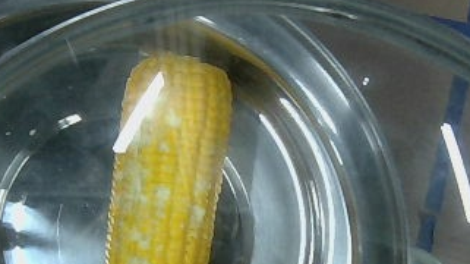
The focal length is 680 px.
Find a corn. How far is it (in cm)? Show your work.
Pixel: (169, 148)
Edge pixels: (109, 226), (209, 242)
Apparent size = √((209 - 109)² + (242 - 226)²) = 101 px
True size ≈ 4.5 cm
Distance from the camera = focal length · true size / apparent size = 680 · 4.5 / 101 = 30.3 cm
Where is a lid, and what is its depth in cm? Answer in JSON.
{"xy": [378, 128], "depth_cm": 25.7}
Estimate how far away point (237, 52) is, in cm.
27.9
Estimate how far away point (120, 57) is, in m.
0.308
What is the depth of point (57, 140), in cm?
33.2
